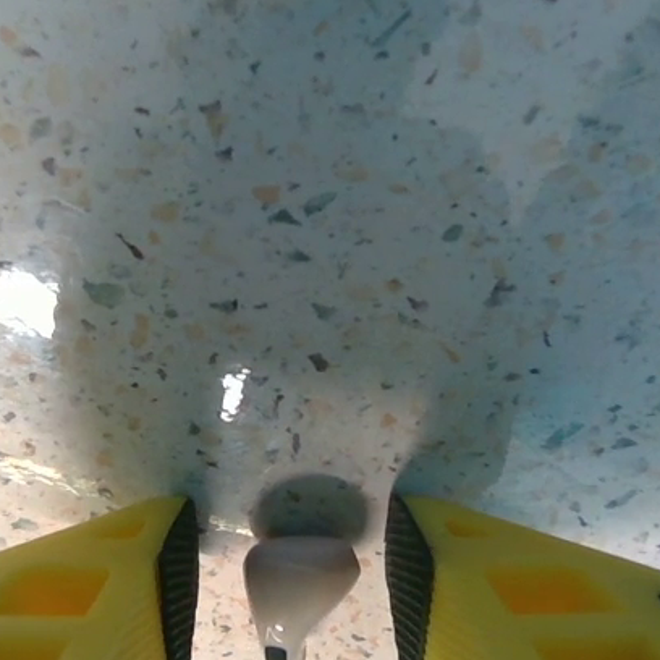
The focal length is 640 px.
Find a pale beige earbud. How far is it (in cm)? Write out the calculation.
Location: (300, 576)
Endpoints: (253, 611), (352, 586)
Apparent size = sqrt((352 - 253)**2 + (611 - 586)**2) = 102 px
Actual size ~ 1.4 cm
Depth = focal length * actual size / apparent size = 640 * 1.4 / 102 = 8.8 cm
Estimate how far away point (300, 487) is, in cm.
9.0
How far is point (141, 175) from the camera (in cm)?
6.8
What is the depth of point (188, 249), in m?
0.072
